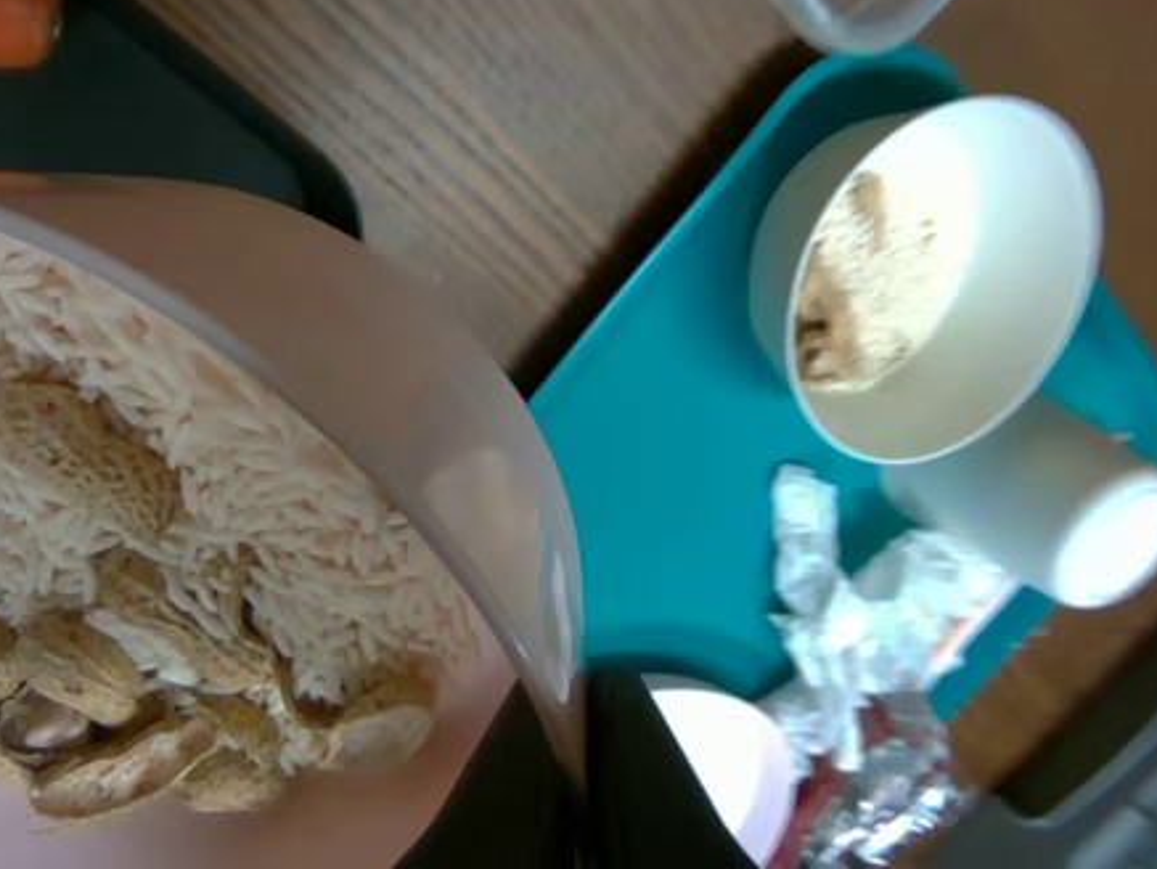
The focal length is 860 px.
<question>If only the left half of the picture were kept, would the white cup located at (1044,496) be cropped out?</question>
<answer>yes</answer>
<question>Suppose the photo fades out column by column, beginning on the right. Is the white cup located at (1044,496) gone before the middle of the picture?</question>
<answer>yes</answer>
